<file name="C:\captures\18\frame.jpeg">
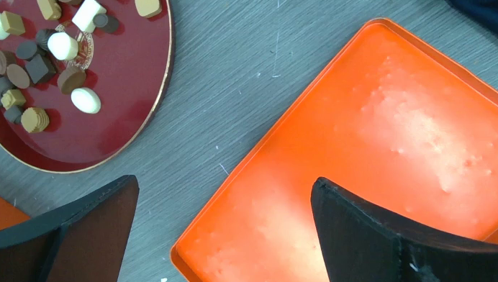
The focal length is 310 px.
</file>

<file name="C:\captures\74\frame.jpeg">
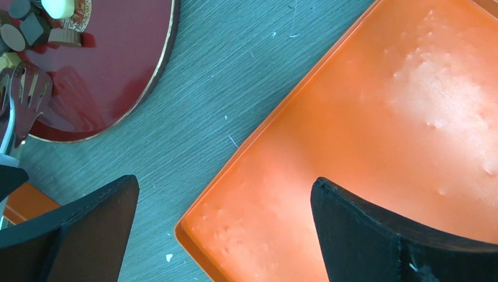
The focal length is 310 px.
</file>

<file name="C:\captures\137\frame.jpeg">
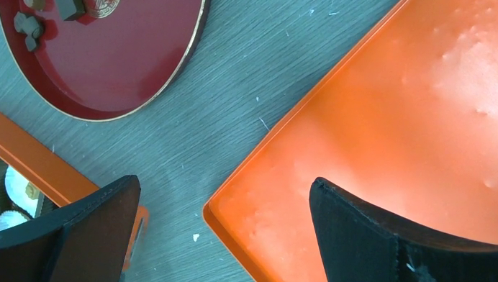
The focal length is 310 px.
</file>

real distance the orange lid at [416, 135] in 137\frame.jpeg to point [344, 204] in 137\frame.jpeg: 7.0 inches
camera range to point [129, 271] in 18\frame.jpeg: 14.3 inches
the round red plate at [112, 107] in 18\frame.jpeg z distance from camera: 14.0 inches
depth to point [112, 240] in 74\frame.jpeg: 4.5 inches
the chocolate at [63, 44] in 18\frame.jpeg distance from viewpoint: 13.7 inches
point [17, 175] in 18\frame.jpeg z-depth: 15.7 inches
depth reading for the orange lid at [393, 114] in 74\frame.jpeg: 10.2 inches
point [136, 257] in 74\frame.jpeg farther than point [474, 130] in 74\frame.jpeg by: 4.2 inches
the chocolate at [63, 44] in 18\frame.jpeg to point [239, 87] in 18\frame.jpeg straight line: 8.4 inches
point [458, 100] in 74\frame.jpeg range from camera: 9.7 inches
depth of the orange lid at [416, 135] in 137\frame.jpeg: 10.0 inches
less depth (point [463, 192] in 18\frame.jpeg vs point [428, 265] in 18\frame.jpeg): point [428, 265] in 18\frame.jpeg
